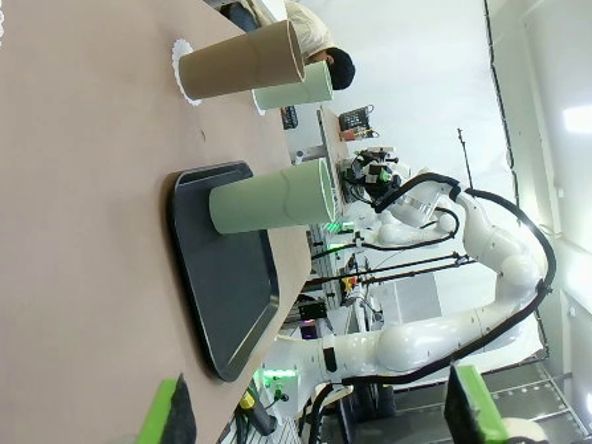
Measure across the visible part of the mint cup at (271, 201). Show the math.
Physical span ~ 6.9 cm
Opposite edges: (268, 174), (274, 226)
Span in the image = sqrt((274 - 268)**2 + (226 - 174)**2) = 52 px
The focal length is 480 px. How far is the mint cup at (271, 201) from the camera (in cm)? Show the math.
Depth = focal length * physical span / span in the image = 480 * 6.9 / 52 = 63.7 cm
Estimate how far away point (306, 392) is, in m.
1.10
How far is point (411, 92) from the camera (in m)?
3.58
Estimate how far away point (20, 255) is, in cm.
27.8
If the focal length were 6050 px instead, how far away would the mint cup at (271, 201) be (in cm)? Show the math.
Depth = focal length * physical span / span in the image = 6050 * 6.9 / 52 = 802.8 cm
